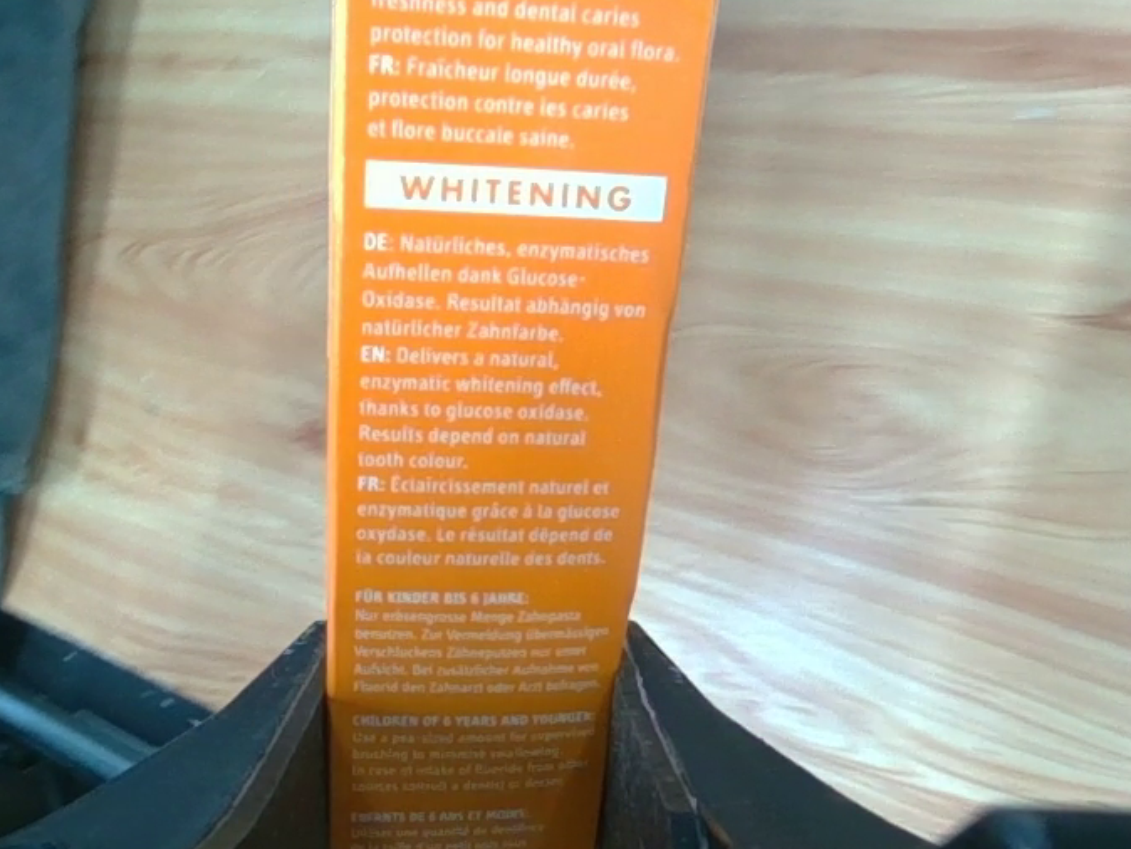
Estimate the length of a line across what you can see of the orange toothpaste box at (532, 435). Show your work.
Real span: about 3.1 cm
Endpoints: (330, 431), (656, 438)
Span in pixels = sqrt((656 - 330)^2 + (438 - 431)^2) = 326 px
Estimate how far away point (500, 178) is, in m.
0.094
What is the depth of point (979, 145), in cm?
29.0
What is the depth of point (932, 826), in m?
0.291
